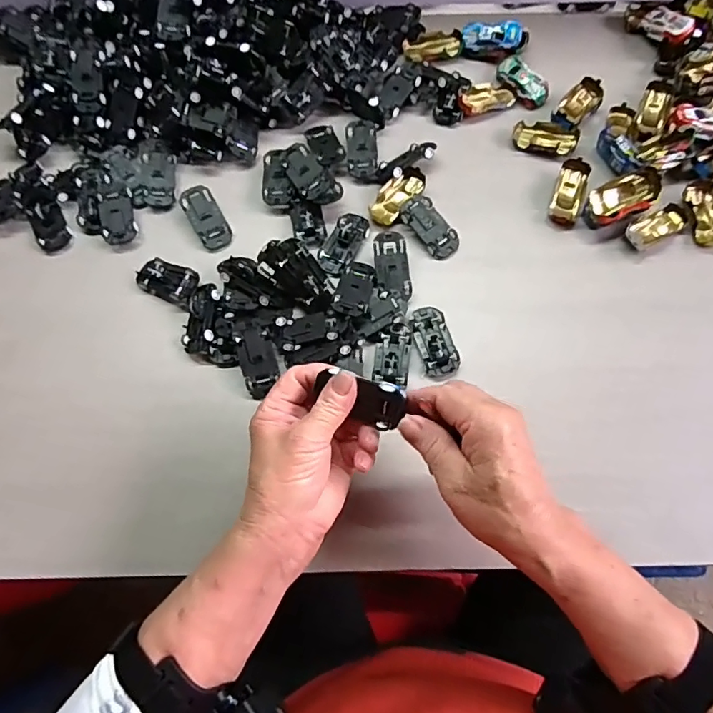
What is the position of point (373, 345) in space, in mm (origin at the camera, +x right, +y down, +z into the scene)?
(17, -8, 435)

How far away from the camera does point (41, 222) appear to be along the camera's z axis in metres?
0.509

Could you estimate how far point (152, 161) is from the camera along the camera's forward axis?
1.689 feet

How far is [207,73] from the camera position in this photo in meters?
0.489

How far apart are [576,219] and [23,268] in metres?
0.521

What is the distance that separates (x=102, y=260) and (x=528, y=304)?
39.7 centimetres

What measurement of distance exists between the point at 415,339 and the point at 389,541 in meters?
0.169

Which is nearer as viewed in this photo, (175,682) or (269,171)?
(175,682)

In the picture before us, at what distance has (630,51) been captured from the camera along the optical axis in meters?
0.543

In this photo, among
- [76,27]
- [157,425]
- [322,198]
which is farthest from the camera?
[76,27]

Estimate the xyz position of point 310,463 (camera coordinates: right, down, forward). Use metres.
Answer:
(-0.027, 0.066, 0.304)

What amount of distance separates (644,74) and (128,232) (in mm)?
553

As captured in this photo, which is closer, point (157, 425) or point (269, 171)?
point (157, 425)

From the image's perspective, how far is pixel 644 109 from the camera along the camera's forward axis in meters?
0.505

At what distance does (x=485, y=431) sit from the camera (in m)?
0.275

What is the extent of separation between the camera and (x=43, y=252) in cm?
50.1

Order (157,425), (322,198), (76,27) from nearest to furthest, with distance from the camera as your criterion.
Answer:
(157,425)
(322,198)
(76,27)

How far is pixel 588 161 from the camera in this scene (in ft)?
1.604

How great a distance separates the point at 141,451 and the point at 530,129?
472 mm

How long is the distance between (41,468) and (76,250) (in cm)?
20.6

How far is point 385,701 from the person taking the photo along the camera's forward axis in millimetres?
310

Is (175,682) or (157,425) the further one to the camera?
(157,425)

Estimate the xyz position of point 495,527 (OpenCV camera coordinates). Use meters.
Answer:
(0.079, 0.096, 0.268)
